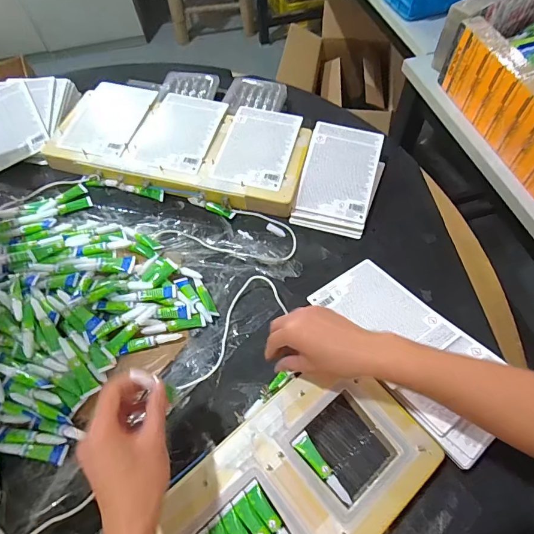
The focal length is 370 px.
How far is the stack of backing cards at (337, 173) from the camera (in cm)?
60.3
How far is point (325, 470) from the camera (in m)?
0.40
